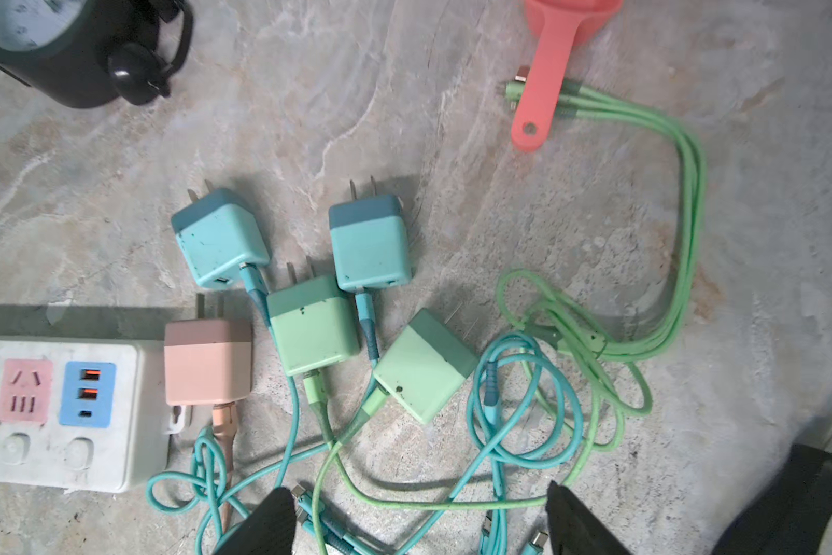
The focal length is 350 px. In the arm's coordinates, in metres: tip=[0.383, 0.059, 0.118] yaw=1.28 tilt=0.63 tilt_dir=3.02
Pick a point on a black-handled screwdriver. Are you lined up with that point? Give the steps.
Black-handled screwdriver: at (783, 533)
Where the gripper would land if lowered vertically: (436, 428)
Error right in the picture: about 0.163 m
Error up in the picture: about -0.040 m
Picture right, in the arm's axes = (cos(yaw), sin(yaw)) = (cos(1.28), sin(1.28)) = (0.287, 0.958)
Picture up, in the arm's axes = (-sin(yaw), cos(yaw)) = (-0.958, 0.287)
Move = error right * picture right + error up * picture up = 0.163 * (0.287, 0.958) + (-0.040) * (-0.958, 0.287) = (0.085, 0.145) m
Target = tip + move = (0.383, 0.059) + (0.085, 0.145) = (0.468, 0.204) m
Distance to move = sqrt(0.085^2 + 0.145^2) = 0.168 m
Lined up (within 0.02 m)? 0.168 >= 0.02, so no
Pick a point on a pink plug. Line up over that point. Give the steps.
Pink plug: at (207, 366)
Where the gripper would land if lowered vertically: (436, 428)
Error right in the picture: about -0.126 m
Error up in the picture: about 0.034 m
Picture right, in the arm's axes = (cos(yaw), sin(yaw)) = (cos(1.28), sin(1.28)) = (0.287, 0.958)
Picture up, in the arm's axes = (-sin(yaw), cos(yaw)) = (-0.958, 0.287)
Move = error right * picture right + error up * picture up = -0.126 * (0.287, 0.958) + 0.034 * (-0.958, 0.287) = (-0.069, -0.111) m
Target = tip + move = (0.383, 0.059) + (-0.069, -0.111) = (0.314, -0.052) m
Distance to move = sqrt((-0.069)^2 + (-0.111)^2) = 0.131 m
Lined up already (within 0.02 m)? 0.131 >= 0.02, so no
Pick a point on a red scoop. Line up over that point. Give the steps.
Red scoop: at (546, 75)
Where the gripper would land if lowered vertically: (436, 428)
Error right in the picture: about 0.063 m
Error up in the picture: about 0.176 m
Picture right, in the arm's axes = (cos(yaw), sin(yaw)) = (cos(1.28), sin(1.28)) = (0.287, 0.958)
Picture up, in the arm's axes = (-sin(yaw), cos(yaw)) = (-0.958, 0.287)
Move = error right * picture right + error up * picture up = 0.063 * (0.287, 0.958) + 0.176 * (-0.958, 0.287) = (-0.151, 0.111) m
Target = tip + move = (0.383, 0.059) + (-0.151, 0.111) = (0.232, 0.170) m
Distance to move = sqrt((-0.151)^2 + 0.111^2) = 0.187 m
Lined up already (within 0.02 m)? 0.187 >= 0.02, so no
